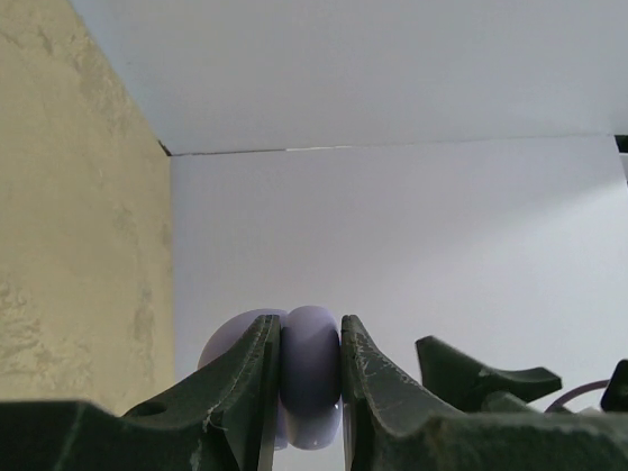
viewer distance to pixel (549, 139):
899 mm.
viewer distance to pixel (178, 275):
773 mm.
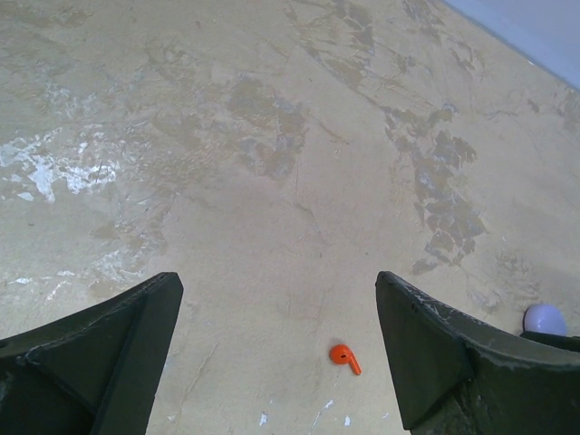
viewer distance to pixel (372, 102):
352 mm.
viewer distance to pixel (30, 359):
61 mm.
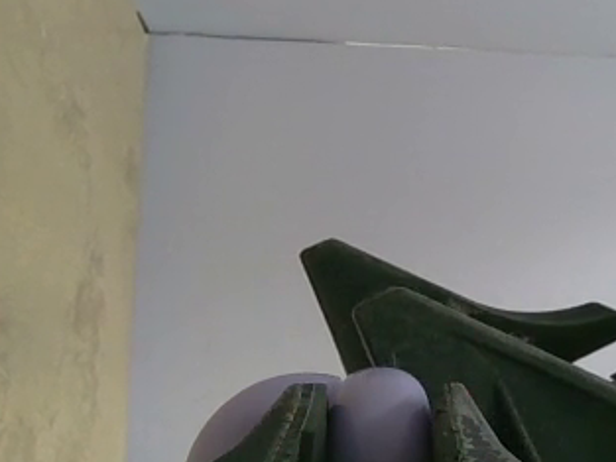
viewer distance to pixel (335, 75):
857 mm.
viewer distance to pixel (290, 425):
115 mm.
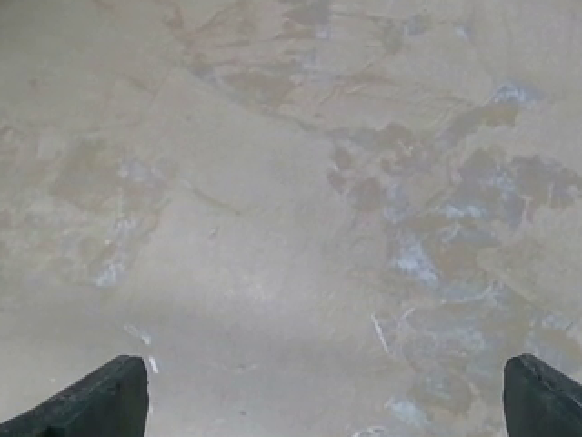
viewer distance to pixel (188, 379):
348 mm.
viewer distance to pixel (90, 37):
450 mm.
